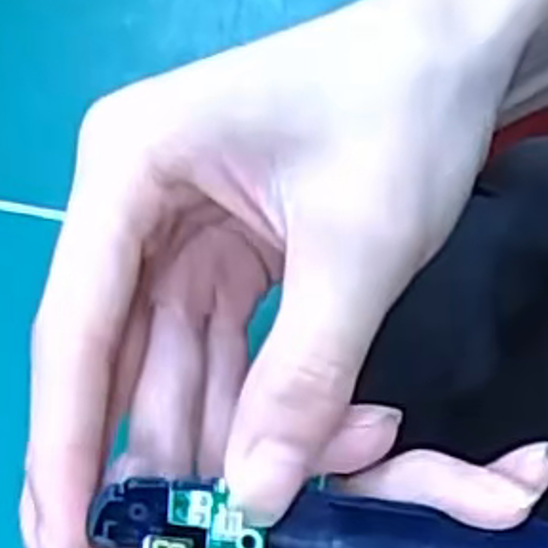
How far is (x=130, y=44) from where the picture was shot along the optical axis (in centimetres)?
38.0

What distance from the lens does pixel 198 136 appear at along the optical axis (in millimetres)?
222

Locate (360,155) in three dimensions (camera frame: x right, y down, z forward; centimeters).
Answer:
(1.7, -2.3, 22.4)

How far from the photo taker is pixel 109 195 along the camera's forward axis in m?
0.220

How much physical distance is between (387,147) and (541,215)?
31.0 centimetres

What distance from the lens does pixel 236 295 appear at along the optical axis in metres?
0.261

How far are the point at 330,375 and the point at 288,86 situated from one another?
59mm

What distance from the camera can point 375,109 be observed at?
0.229 meters

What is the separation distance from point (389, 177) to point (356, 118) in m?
0.014

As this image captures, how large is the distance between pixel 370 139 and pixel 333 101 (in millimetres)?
11

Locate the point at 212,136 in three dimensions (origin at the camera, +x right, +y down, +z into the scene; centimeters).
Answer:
(-1.2, -2.7, 22.2)

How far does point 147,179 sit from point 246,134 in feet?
0.071

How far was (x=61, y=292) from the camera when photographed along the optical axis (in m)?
0.217

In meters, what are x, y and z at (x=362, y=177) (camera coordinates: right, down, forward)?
(0.017, -0.018, 0.222)

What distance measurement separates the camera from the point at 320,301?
0.709 ft

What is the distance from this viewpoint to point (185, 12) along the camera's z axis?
1.258 ft

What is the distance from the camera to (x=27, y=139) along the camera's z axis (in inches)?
14.50

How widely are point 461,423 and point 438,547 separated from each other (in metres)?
0.262
